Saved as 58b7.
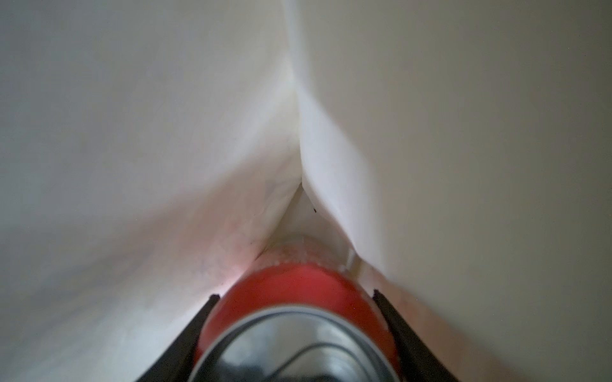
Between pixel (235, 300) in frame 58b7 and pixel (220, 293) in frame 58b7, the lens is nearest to pixel (235, 300) in frame 58b7.
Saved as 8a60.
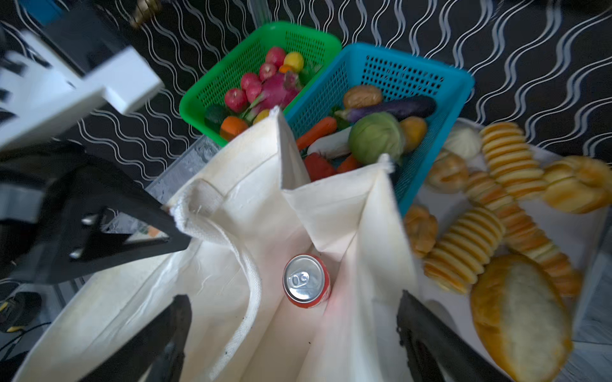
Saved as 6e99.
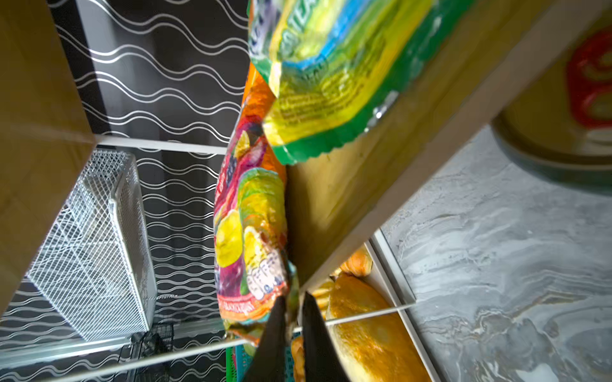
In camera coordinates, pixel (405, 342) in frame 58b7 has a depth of 6.4 centimetres.
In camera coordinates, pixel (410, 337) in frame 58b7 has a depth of 6.6 centimetres.
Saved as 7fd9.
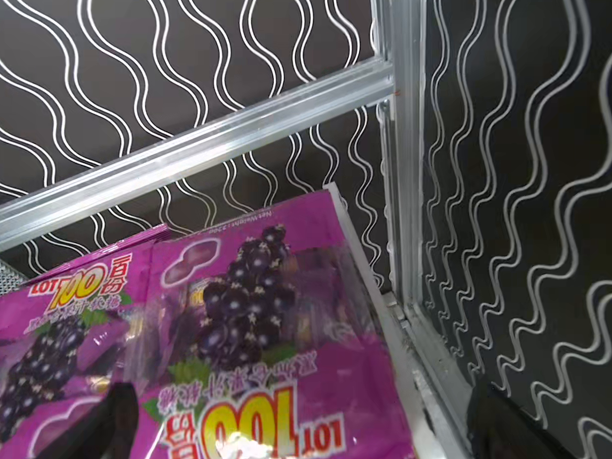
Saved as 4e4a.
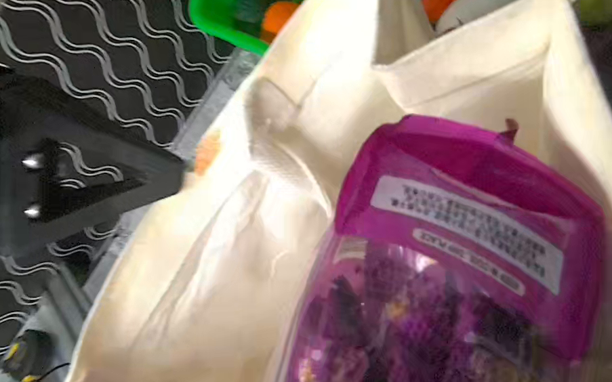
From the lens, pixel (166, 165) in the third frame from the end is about 38.4 centimetres away.
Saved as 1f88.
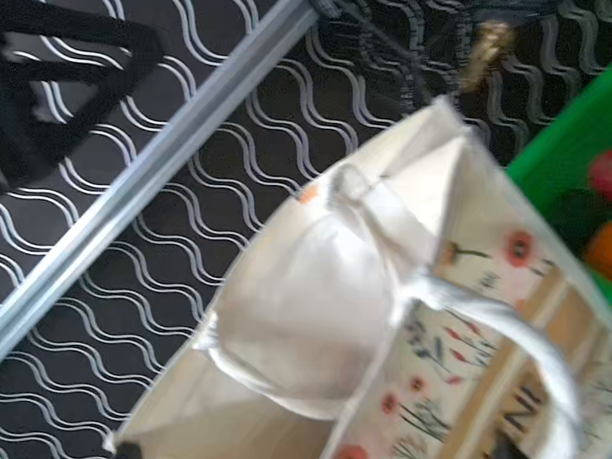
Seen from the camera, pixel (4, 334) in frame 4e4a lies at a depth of 64.2 centimetres.
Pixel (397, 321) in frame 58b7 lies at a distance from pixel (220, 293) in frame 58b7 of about 10.3 centimetres.
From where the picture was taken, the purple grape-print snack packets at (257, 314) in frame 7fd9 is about 17.0 centimetres away.
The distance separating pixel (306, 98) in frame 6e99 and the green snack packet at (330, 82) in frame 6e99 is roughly 0.8 centimetres.
